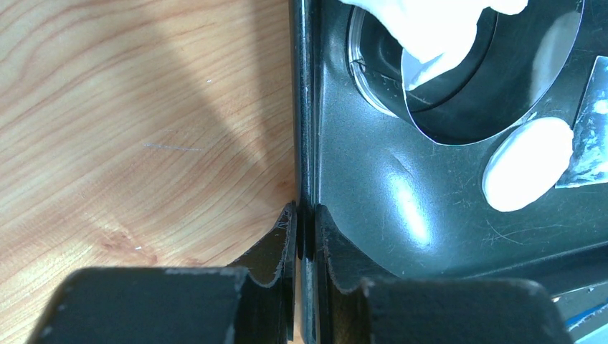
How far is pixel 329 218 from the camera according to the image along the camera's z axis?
12.2cm

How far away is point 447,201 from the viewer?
0.592ft

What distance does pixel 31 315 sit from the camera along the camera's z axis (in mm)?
144

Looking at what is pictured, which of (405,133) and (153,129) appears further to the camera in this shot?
(405,133)

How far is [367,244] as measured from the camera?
182mm

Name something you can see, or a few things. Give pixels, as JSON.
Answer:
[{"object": "clear ring cutter", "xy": [366, 79]}]

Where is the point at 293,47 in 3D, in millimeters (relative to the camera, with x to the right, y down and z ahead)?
(-6, -46, 112)

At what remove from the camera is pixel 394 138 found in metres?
0.149

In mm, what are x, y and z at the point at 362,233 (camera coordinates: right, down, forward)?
(30, 33, 177)

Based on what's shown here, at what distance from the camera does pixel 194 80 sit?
0.112 metres

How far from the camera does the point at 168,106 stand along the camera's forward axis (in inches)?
4.49

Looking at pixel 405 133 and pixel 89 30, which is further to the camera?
pixel 405 133

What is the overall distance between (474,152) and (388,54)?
0.260 feet

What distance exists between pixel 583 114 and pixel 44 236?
0.888 ft

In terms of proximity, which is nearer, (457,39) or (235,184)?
(457,39)

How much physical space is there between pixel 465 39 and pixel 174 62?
0.107 metres

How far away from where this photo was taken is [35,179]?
114 mm

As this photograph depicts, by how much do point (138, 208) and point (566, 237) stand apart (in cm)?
28.7
